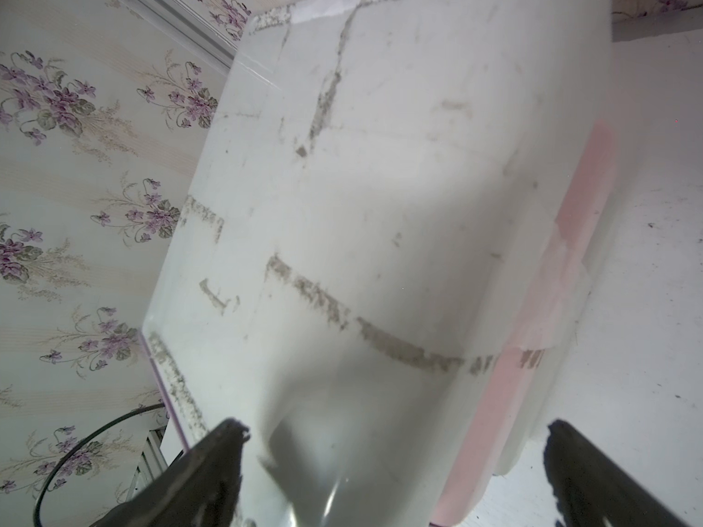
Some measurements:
**What depth would a depth sensor at the camera report for the surface at column 209, row 26 (mm)?**
573

**Can you tell me which is farther away, the surface at column 523, row 500 or the surface at column 66, row 59?**
surface at column 66, row 59

**which one is more distant the surface at column 194, row 232 or the surface at column 360, row 228**
surface at column 194, row 232

**the depth at the surface at column 496, row 178 (mm)?**
74

**What's the depth of the surface at column 288, row 372 in this frame (mm)?**
102

